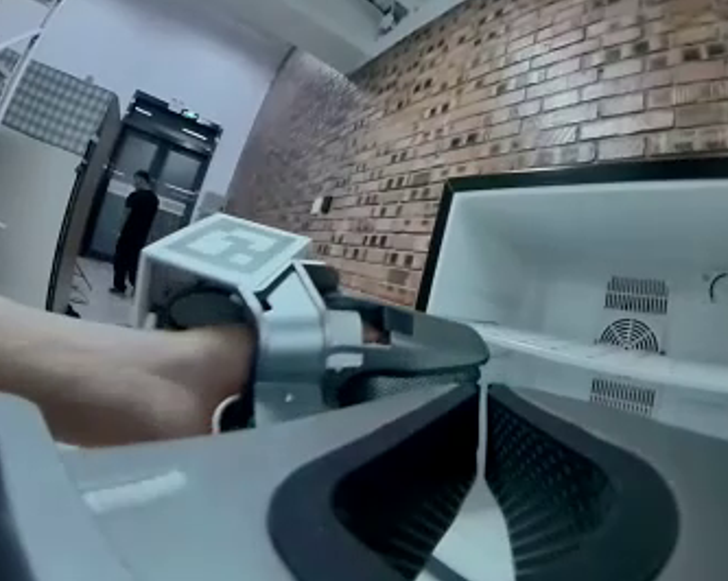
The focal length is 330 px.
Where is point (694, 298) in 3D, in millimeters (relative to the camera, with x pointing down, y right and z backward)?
(30, 388, -269)

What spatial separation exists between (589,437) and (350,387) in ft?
0.389

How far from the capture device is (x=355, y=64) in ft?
6.791

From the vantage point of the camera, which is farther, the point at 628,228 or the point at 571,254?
the point at 571,254

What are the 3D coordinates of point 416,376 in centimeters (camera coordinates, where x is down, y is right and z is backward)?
(4.5, 2.6, -17.3)

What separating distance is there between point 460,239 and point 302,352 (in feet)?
0.957

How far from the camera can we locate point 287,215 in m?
2.434

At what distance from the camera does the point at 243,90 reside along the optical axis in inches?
209.75

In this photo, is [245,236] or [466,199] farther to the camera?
[466,199]

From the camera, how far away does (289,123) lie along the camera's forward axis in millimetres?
3361

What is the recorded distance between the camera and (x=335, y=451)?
0.258ft

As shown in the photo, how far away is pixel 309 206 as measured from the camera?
81.23 inches

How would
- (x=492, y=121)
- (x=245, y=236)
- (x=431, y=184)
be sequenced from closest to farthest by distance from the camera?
(x=245, y=236) < (x=492, y=121) < (x=431, y=184)

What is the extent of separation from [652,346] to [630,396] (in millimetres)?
73

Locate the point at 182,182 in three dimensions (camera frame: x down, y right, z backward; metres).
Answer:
(-1.689, -3.195, -5.563)

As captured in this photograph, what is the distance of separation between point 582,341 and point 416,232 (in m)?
0.760

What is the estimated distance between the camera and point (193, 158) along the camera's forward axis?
18.177ft

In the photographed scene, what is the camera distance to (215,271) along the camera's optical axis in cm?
14.9

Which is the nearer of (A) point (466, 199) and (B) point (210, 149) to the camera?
(A) point (466, 199)

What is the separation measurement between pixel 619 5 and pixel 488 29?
1.844ft

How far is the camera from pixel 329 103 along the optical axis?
233.0cm

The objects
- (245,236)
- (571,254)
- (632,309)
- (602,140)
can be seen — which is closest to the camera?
(245,236)

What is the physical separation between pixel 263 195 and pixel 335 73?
1.423 metres
